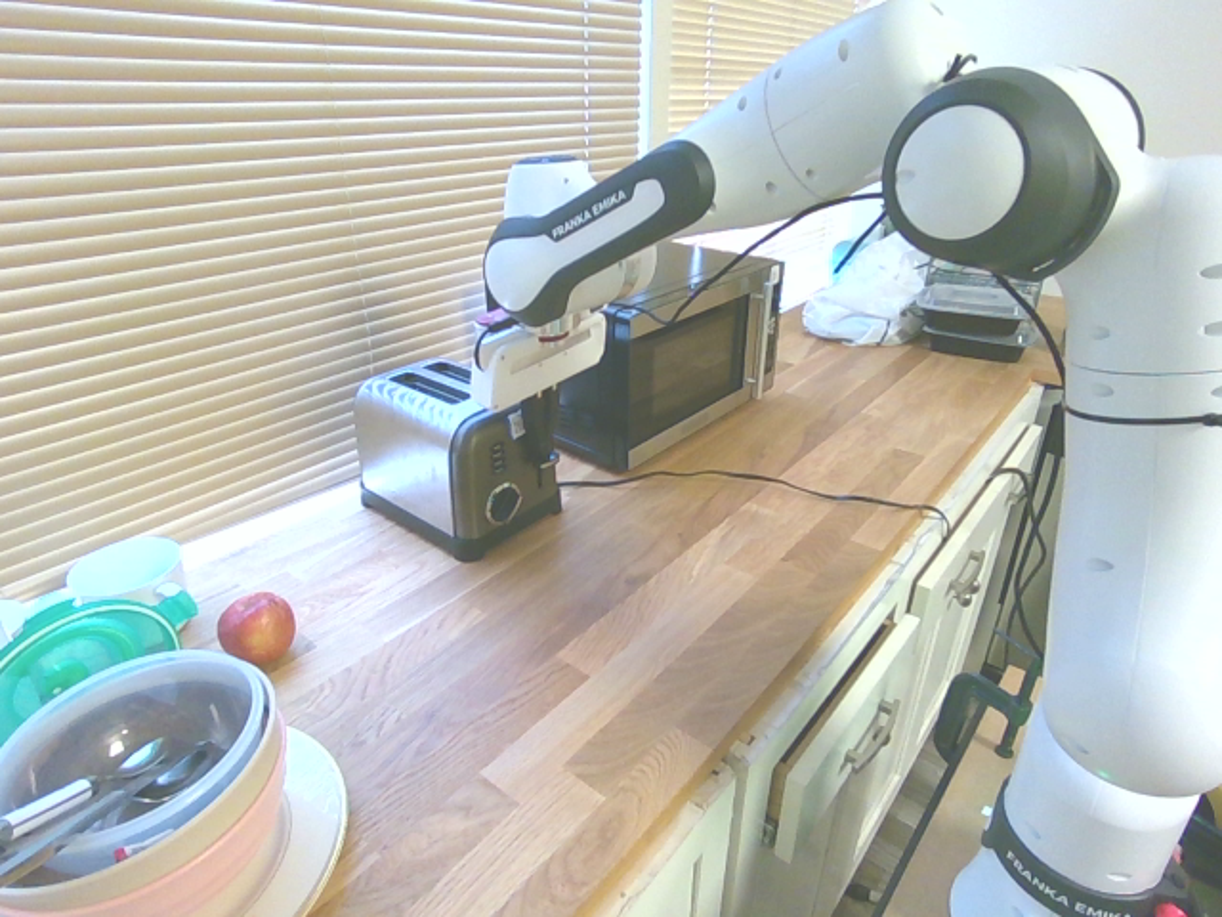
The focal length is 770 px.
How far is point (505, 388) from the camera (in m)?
0.835
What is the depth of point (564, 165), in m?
0.756
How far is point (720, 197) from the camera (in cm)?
57.0
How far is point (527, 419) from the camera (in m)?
0.925
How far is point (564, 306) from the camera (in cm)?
69.6
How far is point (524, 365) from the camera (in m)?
0.851
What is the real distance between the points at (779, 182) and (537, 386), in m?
0.401
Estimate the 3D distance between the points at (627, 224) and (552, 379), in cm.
31.9
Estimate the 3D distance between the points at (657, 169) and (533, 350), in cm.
31.8
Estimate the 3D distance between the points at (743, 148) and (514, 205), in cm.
29.5
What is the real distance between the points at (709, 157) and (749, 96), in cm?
4.9
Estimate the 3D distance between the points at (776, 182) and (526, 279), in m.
0.230
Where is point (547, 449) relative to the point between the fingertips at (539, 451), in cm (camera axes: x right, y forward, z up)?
1.0, -0.8, 0.2
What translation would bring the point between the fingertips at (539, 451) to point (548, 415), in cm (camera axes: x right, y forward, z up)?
1.4, -3.2, 4.3
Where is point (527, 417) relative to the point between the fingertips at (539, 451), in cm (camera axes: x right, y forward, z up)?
-1.0, -3.9, 4.1
